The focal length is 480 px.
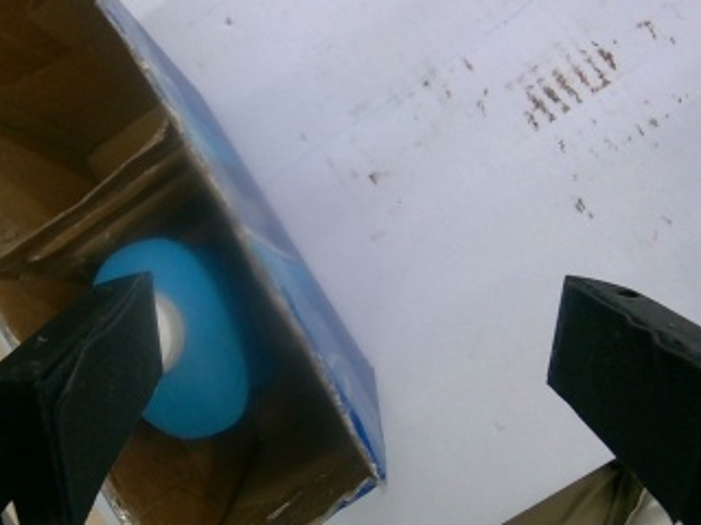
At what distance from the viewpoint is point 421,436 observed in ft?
1.126

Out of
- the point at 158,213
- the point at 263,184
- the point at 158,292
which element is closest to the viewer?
the point at 158,292

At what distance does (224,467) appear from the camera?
26.2 cm

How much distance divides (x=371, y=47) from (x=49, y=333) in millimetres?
323

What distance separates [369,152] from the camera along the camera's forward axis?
1.116 ft

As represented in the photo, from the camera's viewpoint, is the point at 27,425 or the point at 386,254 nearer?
the point at 27,425

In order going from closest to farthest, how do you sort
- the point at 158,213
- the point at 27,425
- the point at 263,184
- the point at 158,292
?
1. the point at 27,425
2. the point at 158,292
3. the point at 158,213
4. the point at 263,184

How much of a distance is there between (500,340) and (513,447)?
7.7 cm

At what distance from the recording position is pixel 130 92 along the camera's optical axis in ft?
0.983

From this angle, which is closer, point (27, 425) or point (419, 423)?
point (27, 425)

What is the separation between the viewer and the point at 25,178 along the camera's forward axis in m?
0.243

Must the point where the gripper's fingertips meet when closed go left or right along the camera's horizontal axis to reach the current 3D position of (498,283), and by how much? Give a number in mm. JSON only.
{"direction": "right", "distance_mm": 104}

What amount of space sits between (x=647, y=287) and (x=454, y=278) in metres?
0.132

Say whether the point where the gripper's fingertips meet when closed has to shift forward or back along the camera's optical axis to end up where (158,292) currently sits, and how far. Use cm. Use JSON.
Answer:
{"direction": "forward", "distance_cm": 5.2}

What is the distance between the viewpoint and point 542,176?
344 millimetres

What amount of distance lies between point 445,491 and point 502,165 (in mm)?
234

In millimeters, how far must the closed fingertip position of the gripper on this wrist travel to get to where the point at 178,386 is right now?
89

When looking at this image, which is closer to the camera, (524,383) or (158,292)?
(158,292)

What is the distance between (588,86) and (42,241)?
1.153 ft

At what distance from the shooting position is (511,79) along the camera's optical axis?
0.342 metres

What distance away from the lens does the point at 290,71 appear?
0.339 meters

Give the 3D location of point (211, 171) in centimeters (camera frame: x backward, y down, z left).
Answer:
(-17.2, -3.4, 5.1)

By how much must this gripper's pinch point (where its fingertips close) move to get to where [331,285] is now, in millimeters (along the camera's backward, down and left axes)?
(-226, 9, 13)

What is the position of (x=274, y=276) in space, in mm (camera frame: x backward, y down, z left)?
(-176, 5, 28)

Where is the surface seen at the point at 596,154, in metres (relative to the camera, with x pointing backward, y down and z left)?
(-0.345, -0.075, -0.170)

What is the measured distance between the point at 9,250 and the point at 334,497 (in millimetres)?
163

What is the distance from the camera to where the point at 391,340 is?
0.342 m
